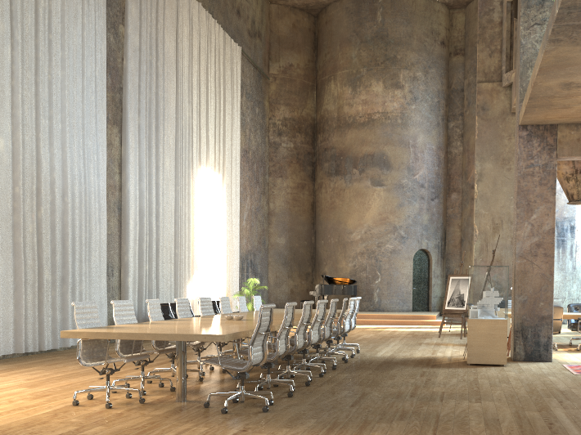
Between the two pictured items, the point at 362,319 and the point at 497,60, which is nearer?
the point at 497,60

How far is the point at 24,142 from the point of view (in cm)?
1207

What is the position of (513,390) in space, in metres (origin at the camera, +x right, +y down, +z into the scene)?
(2.61, 2.01, 8.14)

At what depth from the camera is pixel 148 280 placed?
53.8 feet

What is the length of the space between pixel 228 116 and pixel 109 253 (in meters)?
8.35

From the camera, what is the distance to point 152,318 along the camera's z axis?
28.7 ft

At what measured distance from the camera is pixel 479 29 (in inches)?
757

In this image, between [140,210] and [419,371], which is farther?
[140,210]

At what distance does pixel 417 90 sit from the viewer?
2633cm

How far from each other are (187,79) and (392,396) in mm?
13176

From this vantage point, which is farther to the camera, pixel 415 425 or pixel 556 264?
pixel 556 264

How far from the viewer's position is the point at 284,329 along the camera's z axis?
778 centimetres

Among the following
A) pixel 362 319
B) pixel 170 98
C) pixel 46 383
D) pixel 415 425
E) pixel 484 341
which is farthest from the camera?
pixel 362 319

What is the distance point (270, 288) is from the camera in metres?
26.7

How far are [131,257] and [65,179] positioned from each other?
294cm

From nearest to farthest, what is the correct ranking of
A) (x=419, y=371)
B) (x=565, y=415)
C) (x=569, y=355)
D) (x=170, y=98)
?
(x=565, y=415), (x=419, y=371), (x=569, y=355), (x=170, y=98)

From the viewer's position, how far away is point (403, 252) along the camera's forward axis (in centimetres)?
2565

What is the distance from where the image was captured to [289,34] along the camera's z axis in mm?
27882

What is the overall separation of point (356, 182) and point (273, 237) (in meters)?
3.67

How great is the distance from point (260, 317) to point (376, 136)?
788 inches

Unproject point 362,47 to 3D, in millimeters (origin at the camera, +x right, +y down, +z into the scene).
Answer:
(2558, -5945, 26534)

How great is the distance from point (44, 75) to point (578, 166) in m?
14.1

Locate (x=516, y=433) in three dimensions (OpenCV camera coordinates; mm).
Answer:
(1853, 1759, 5648)
